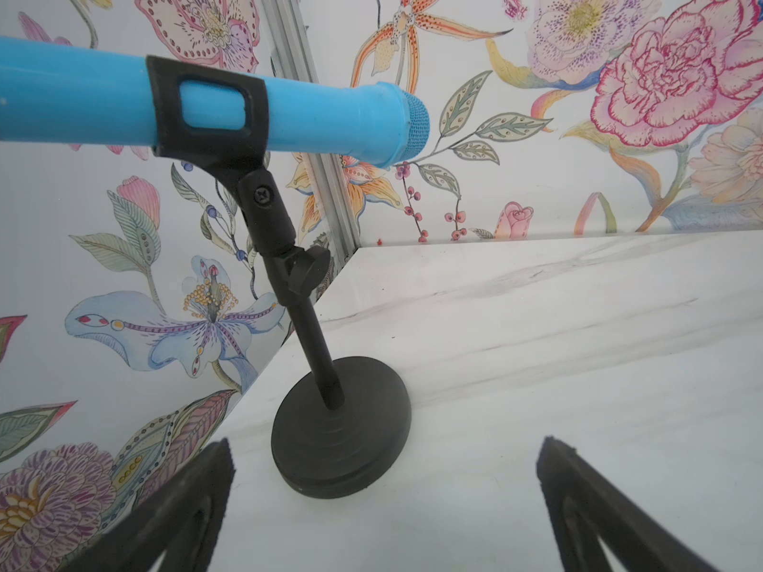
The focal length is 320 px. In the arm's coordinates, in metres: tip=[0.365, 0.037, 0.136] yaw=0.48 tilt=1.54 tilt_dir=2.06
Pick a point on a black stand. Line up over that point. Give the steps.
Black stand: at (342, 435)
Spot straight below the gripper: below the picture
Error right in the picture ~ -0.053 m
Error up in the picture ~ 0.096 m
Picture right, in the arm's axes = (cos(yaw), sin(yaw)) = (cos(0.48), sin(0.48)) = (0.887, 0.462)
Picture up, in the arm's axes = (-sin(yaw), cos(yaw)) = (-0.462, 0.887)
Move = error right * picture right + error up * picture up = -0.053 * (0.887, 0.462) + 0.096 * (-0.462, 0.887) = (-0.091, 0.061) m
Target = tip + move = (0.365, 0.037) + (-0.091, 0.061) = (0.274, 0.098) m
Length of the move = sqrt((-0.091)**2 + 0.061**2) = 0.110 m
Lined up to begin with (within 0.02 m)? 0.110 >= 0.02, so no
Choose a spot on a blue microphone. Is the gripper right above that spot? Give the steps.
Blue microphone: at (280, 113)
Spot straight below the gripper: below the picture
Error right in the picture ~ -0.033 m
Error up in the picture ~ 0.119 m
Picture right, in the arm's axes = (cos(yaw), sin(yaw)) = (cos(0.48), sin(0.48)) = (0.887, 0.462)
Picture up, in the arm's axes = (-sin(yaw), cos(yaw)) = (-0.462, 0.887)
Move = error right * picture right + error up * picture up = -0.033 * (0.887, 0.462) + 0.119 * (-0.462, 0.887) = (-0.084, 0.090) m
Target = tip + move = (0.365, 0.037) + (-0.084, 0.090) = (0.281, 0.127) m
Length of the move = sqrt((-0.084)**2 + 0.090**2) = 0.123 m
Lined up (within 0.02 m)? 0.123 >= 0.02, so no
